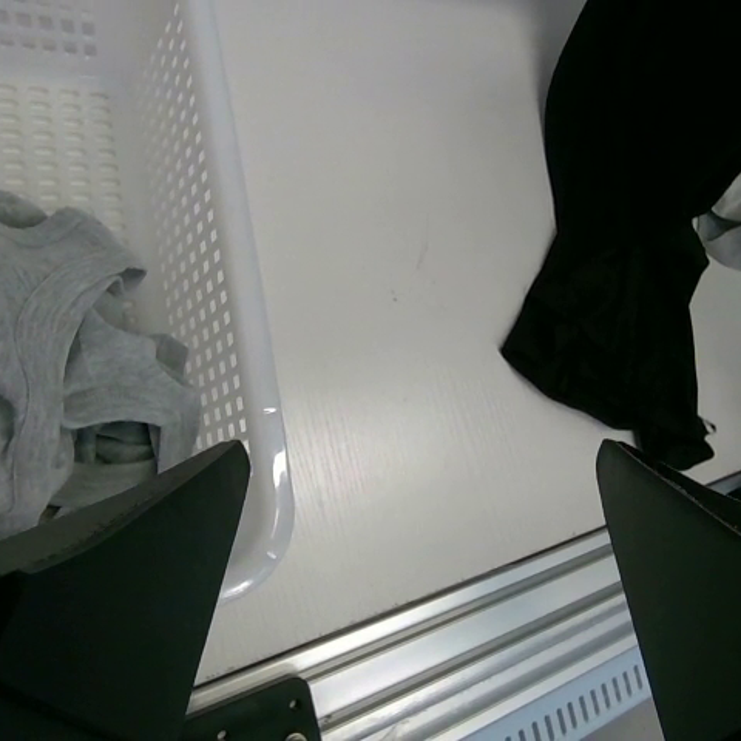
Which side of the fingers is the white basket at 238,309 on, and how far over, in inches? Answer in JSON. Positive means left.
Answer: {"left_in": 3.4}
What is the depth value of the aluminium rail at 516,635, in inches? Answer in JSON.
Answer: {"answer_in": 16.6}
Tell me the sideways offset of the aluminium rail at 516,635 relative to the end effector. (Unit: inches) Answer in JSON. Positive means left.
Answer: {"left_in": -2.5}
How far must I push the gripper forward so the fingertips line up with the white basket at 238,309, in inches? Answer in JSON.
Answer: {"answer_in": 4.8}
